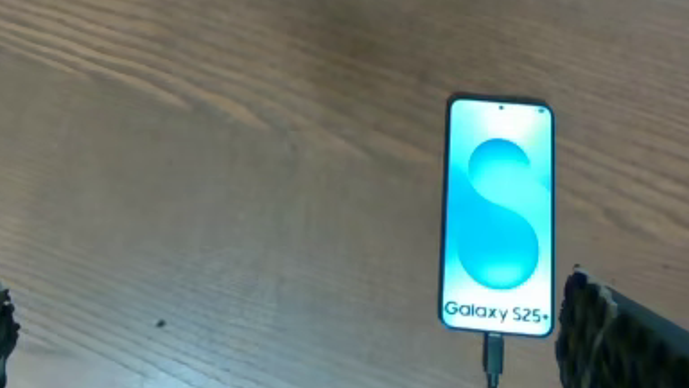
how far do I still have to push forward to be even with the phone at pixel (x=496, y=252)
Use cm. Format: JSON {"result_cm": 23.9}
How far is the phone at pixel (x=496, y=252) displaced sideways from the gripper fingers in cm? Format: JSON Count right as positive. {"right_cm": 13.8}
